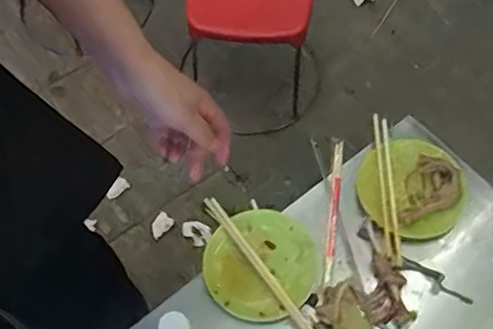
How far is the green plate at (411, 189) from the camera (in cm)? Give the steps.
Edges: (355, 189), (466, 189)
Physical size ≈ 15.7 cm
Size in the image = 466 − 355 = 111 px
Focal length ≈ 570 px
Distance = focal length × physical size ÷ size in the image = 570 × 15.7 ÷ 111 = 80.6 cm
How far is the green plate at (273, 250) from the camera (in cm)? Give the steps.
Edges: (201, 265), (321, 265)
Physical size ≈ 16.1 cm
Size in the image = 321 − 201 = 120 px
Distance = focal length × physical size ÷ size in the image = 570 × 16.1 ÷ 120 = 76.5 cm
